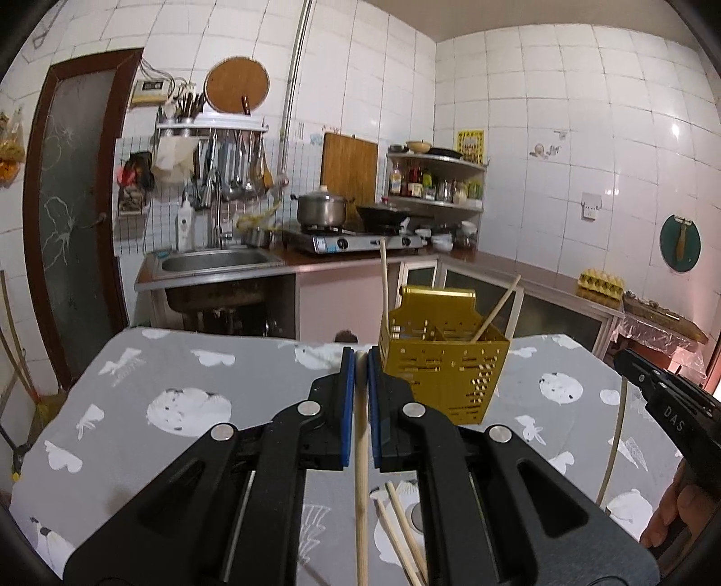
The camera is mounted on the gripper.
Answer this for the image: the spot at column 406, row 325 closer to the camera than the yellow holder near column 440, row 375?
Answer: no
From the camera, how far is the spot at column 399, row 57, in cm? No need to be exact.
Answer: 167 cm
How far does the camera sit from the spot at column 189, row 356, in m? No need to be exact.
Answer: 0.39 m
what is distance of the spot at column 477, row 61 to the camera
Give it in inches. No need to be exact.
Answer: 63 in
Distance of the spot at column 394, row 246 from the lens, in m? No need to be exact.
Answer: 1.46 m
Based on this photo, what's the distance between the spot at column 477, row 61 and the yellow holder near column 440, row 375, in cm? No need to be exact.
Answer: 253 cm
